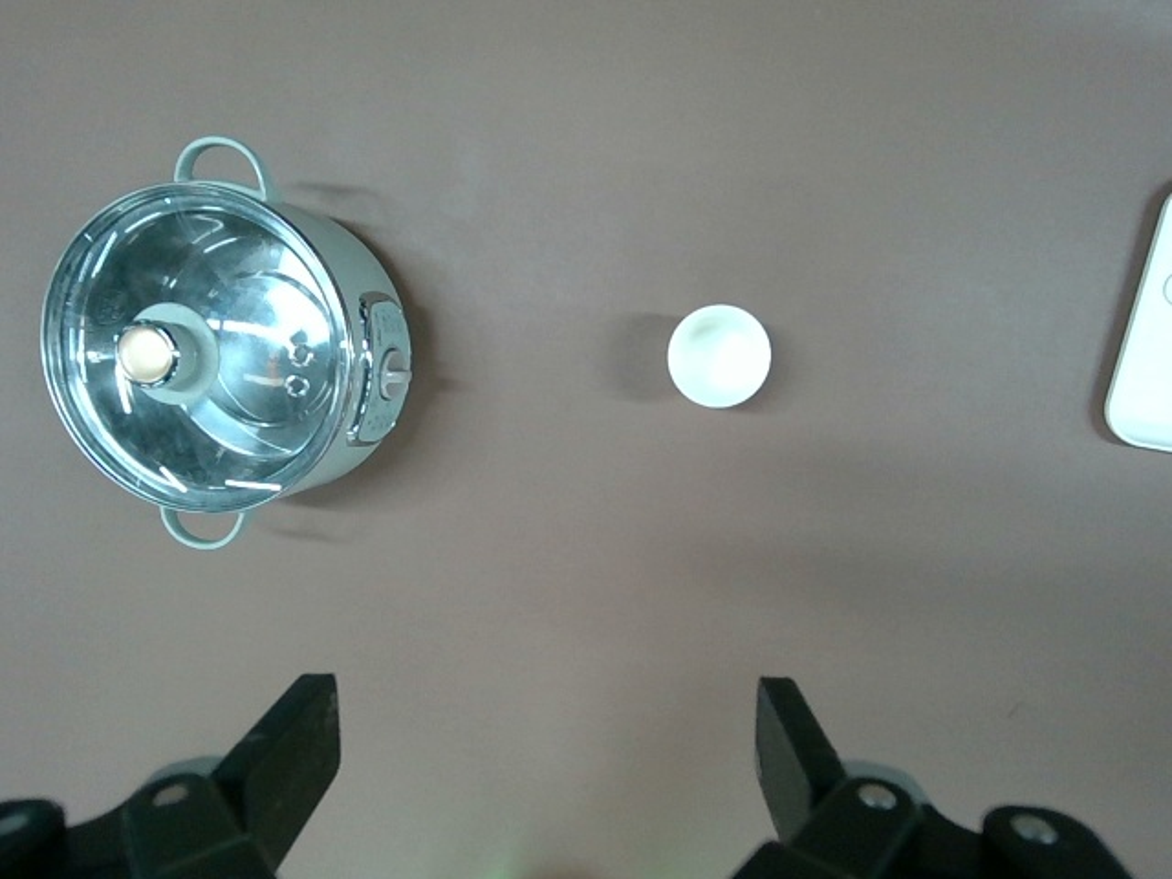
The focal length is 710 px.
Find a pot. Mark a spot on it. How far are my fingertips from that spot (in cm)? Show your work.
Where the fingertips would meet: pixel (547, 715), depth ~ 16.4 cm
Pot: pixel (213, 337), depth ~ 49.2 cm
Forward = object depth - fingertip depth = 49.2 - 16.4 = 32.8 cm
Right of the fingertips ~ -25.4 cm
Down from the fingertips ~ -13.9 cm
Total distance = sqrt(forward**2 + right**2 + down**2) = sqrt(32.8**2 + (-25.4)**2 + (-13.9)**2) = 43.8 cm
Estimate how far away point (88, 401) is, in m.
0.53
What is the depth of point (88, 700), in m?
0.72
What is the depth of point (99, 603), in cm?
70.7
